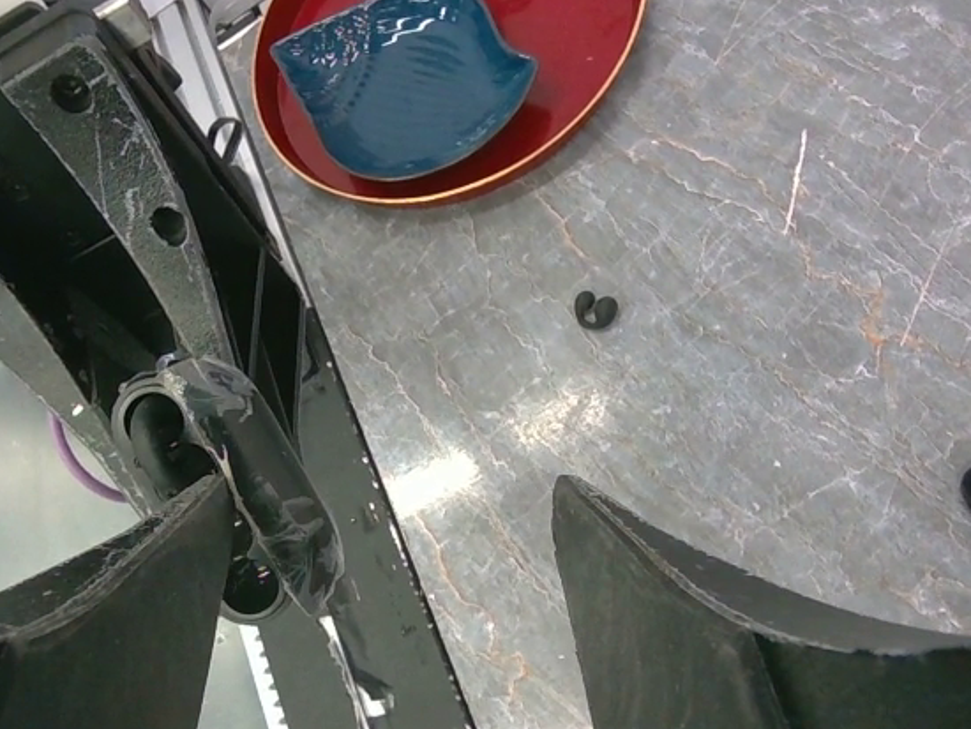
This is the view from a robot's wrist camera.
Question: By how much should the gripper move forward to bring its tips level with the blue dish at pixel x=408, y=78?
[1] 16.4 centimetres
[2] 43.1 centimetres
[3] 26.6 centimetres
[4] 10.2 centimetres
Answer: [2] 43.1 centimetres

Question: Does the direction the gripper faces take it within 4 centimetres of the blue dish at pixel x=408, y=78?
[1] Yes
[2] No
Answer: [2] No

